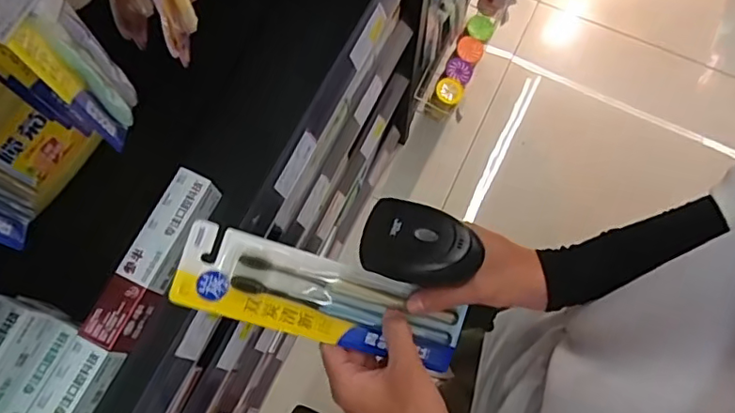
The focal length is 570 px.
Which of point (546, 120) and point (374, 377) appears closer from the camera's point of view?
point (374, 377)

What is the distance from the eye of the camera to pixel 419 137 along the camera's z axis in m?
1.58

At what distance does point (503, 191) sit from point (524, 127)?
195mm

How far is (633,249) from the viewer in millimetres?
437

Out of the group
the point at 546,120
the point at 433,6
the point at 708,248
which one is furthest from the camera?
the point at 546,120

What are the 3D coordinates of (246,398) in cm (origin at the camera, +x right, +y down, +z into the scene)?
(-26.9, 42.9, 126.4)

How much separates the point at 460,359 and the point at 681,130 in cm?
137.3

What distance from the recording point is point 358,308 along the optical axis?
1.480 feet

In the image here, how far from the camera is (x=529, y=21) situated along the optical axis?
1.75 metres

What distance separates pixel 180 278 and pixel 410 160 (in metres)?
1.20

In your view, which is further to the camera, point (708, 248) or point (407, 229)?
point (407, 229)

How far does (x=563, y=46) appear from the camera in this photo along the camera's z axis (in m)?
1.78

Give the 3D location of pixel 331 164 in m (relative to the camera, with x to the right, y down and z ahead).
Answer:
(-0.063, -0.073, 0.986)

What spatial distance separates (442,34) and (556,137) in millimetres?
591

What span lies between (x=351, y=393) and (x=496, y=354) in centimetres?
24.9

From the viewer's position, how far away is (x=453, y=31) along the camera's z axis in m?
1.30

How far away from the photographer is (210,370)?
0.88 metres

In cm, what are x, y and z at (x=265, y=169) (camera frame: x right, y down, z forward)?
(-16.0, -5.8, 89.2)

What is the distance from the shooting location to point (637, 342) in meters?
0.35

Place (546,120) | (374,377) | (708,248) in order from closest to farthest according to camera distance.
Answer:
(708,248) < (374,377) < (546,120)

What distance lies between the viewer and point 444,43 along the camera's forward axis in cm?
131.5

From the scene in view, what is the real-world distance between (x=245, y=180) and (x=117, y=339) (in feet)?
1.03

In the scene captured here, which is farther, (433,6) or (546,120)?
(546,120)
